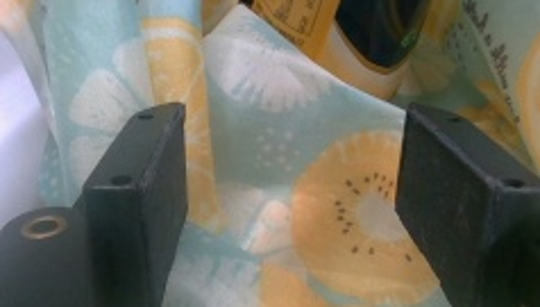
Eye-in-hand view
the point at (268, 62) observed depth (m): 0.136
farther target (the point at (64, 98), the point at (504, 267)): point at (64, 98)
the point at (169, 64) range from camera (m): 0.116
